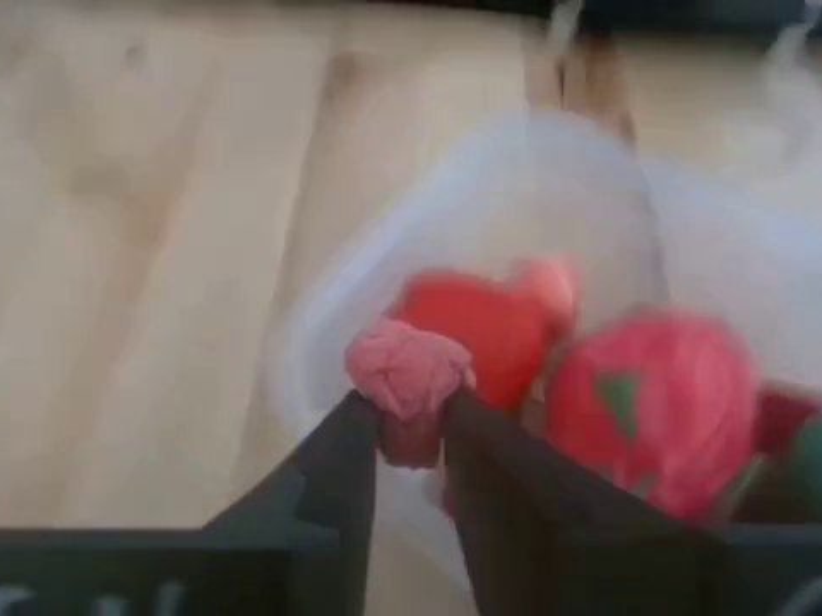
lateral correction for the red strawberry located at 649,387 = right
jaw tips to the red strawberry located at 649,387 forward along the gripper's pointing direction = 0.015 m
